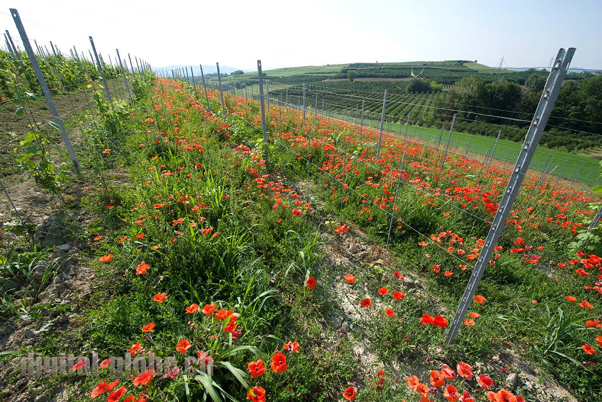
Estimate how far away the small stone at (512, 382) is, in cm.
185.1
